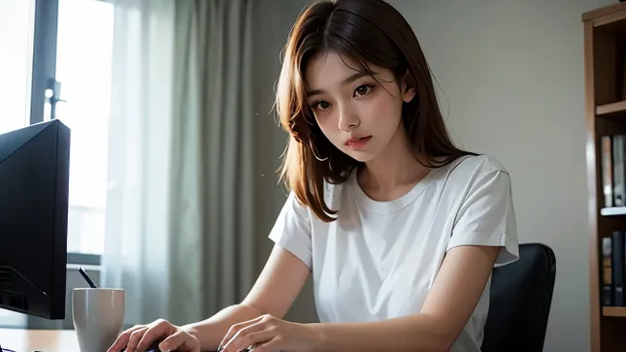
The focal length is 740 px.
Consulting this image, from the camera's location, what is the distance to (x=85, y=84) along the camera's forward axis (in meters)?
3.00

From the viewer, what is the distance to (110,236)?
285 cm

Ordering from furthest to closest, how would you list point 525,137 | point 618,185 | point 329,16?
point 525,137 → point 618,185 → point 329,16

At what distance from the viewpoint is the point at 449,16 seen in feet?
9.23

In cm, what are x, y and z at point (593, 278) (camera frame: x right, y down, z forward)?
(78, 29, 206)

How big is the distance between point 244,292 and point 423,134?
194 centimetres

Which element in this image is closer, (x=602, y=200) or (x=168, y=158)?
(x=602, y=200)

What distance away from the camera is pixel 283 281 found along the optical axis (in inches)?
58.1

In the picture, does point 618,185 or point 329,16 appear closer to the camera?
point 329,16

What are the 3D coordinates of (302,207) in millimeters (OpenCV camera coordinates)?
(-22, 65, 1538)

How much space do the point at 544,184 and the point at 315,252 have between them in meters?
1.20

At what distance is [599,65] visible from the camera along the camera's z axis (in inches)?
84.5

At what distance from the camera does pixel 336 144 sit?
1.34 m

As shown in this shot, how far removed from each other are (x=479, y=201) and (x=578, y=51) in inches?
52.4

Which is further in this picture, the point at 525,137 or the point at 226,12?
the point at 226,12

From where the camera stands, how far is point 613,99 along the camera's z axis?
219 cm

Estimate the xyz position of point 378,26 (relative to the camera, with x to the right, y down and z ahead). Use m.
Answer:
(0.11, -0.26, 1.28)

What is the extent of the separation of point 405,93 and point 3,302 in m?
0.76

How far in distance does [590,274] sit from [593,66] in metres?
0.59

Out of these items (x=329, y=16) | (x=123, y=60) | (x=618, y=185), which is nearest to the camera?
(x=329, y=16)

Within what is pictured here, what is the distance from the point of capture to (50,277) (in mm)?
883

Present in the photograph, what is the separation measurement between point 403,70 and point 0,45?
2.06 metres

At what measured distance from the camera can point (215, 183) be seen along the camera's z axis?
10.4ft
